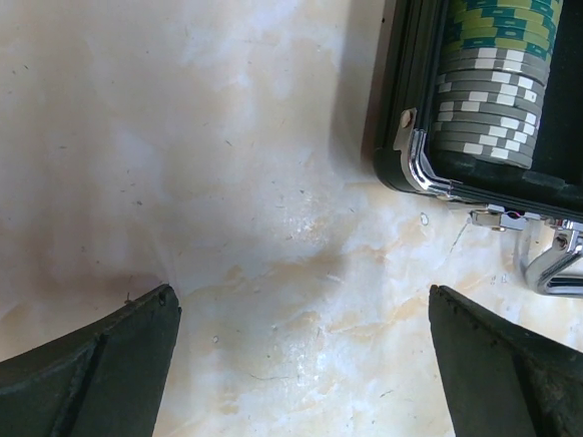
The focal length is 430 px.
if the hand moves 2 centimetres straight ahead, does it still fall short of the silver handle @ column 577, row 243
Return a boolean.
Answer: True
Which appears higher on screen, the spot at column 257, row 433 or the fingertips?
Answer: The fingertips.
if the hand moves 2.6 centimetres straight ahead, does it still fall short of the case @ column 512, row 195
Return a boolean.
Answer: True
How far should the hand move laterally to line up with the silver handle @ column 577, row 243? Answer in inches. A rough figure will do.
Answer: 5 inches to the right.
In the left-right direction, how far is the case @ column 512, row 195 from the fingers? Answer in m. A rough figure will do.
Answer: 0.08 metres to the right.
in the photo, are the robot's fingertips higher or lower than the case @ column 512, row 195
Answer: Lower.
